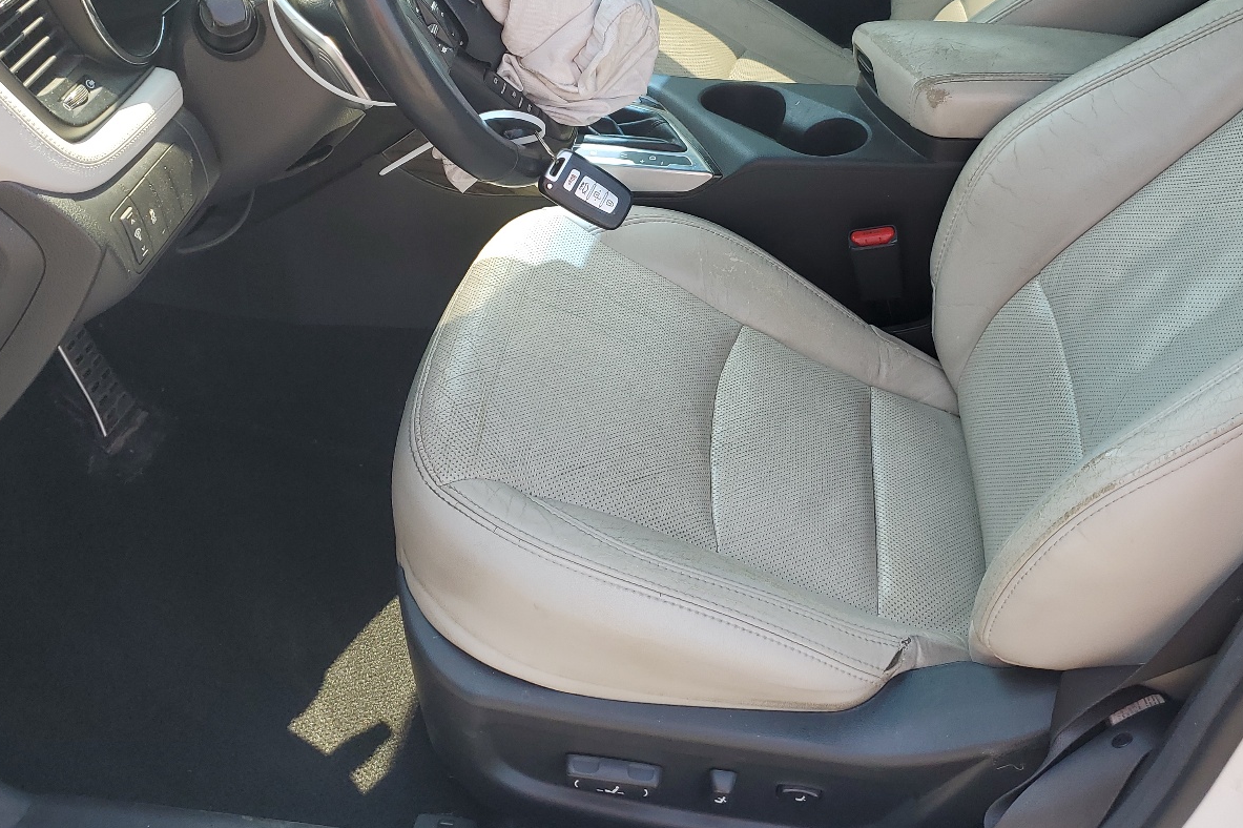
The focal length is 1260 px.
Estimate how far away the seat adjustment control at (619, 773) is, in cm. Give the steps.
Edge pixels: (566, 769), (659, 783)
True size ~ 7.3 cm
Size in pixels = sqrt((659 - 566)**2 + (783 - 769)**2) = 94 px
Depth = focal length * true size / size in pixels = 1260 * 7.3 / 94 = 97.9 cm
